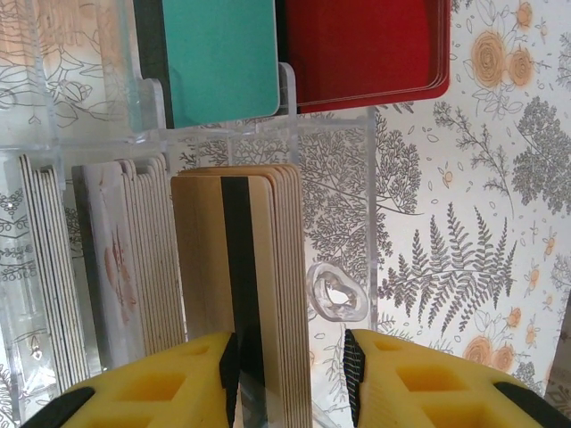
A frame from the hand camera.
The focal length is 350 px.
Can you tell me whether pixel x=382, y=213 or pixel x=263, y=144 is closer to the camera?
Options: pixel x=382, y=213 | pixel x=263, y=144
pixel x=263, y=144
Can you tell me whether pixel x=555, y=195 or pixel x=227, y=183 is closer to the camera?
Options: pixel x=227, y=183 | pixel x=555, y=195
pixel x=227, y=183
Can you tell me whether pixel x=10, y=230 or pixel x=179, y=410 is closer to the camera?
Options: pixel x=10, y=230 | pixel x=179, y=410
pixel x=179, y=410
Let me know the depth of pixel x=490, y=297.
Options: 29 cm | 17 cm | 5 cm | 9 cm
29 cm
